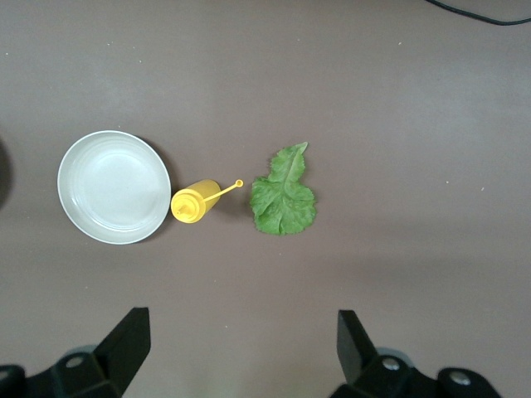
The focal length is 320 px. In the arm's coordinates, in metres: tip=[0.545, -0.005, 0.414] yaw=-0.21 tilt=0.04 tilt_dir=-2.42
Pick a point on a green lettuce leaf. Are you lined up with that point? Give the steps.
Green lettuce leaf: pixel (283, 203)
Going straight down, the gripper lands at: (264, 201)
Error right in the image ≈ 0.032 m
Error up in the image ≈ -0.005 m
Image right, in the arm's axes = (cos(yaw), sin(yaw)) = (cos(-0.21), sin(-0.21)) = (0.978, -0.208)
Image up, in the arm's axes = (-sin(yaw), cos(yaw)) = (0.208, 0.978)
Move = error right * image right + error up * image up = 0.032 * (0.978, -0.208) + (-0.005) * (0.208, 0.978) = (0.030, -0.012) m
Goal = tip + move = (0.545, -0.005) + (0.030, -0.012) = (0.575, -0.017) m
Distance to move = sqrt(0.030^2 + (-0.012)^2) = 0.032 m
Lined up (within 0.02 m)? 0.032 >= 0.02, so no
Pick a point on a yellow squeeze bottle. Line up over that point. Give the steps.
Yellow squeeze bottle: pixel (196, 199)
Going straight down, the gripper lands at: (264, 201)
Error right in the image ≈ -0.088 m
Error up in the image ≈ 0.023 m
Image right, in the arm's axes = (cos(yaw), sin(yaw)) = (cos(-0.21), sin(-0.21)) = (0.978, -0.208)
Image up, in the arm's axes = (-sin(yaw), cos(yaw)) = (0.208, 0.978)
Move = error right * image right + error up * image up = -0.088 * (0.978, -0.208) + 0.023 * (0.208, 0.978) = (-0.081, 0.041) m
Goal = tip + move = (0.545, -0.005) + (-0.081, 0.041) = (0.464, 0.036) m
Distance to move = sqrt((-0.081)^2 + 0.041^2) = 0.091 m
Lined up before the move (within 0.02 m)? 0.091 >= 0.02, so no
